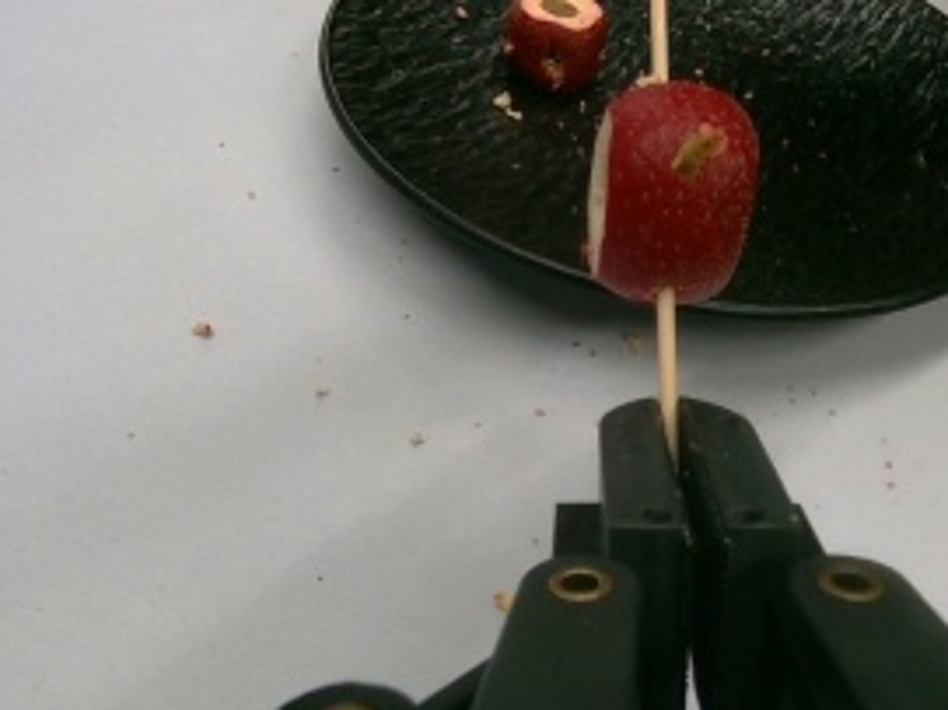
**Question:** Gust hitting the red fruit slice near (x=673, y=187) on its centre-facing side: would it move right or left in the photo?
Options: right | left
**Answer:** right

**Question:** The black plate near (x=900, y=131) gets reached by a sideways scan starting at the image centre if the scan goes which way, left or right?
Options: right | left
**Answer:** right

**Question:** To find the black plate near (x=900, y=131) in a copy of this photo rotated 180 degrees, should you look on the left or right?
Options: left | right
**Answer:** left

